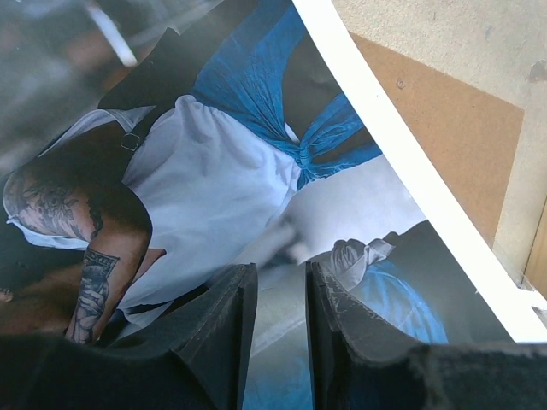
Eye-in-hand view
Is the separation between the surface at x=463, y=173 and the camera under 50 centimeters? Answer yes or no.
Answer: yes
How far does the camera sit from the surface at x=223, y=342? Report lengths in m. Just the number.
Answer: 0.093
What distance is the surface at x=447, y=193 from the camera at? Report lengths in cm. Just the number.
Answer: 19.7
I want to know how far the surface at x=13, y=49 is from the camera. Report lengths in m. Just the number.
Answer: 0.109
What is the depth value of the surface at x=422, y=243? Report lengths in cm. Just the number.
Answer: 19.1
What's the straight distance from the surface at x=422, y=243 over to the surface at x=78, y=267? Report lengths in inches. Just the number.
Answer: 6.2
